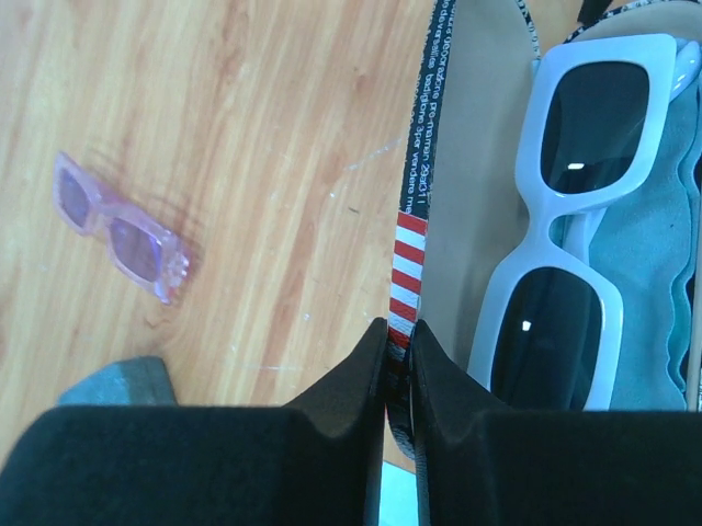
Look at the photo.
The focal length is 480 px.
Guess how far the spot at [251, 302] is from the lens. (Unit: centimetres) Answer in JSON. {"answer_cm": 29}
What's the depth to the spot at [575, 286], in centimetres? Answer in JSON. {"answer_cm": 14}
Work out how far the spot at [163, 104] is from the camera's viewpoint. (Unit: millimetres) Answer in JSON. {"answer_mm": 343}
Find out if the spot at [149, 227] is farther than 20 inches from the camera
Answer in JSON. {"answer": false}
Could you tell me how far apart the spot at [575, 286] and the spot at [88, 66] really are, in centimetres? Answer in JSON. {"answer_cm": 40}
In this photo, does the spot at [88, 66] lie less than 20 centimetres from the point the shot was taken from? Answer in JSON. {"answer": false}
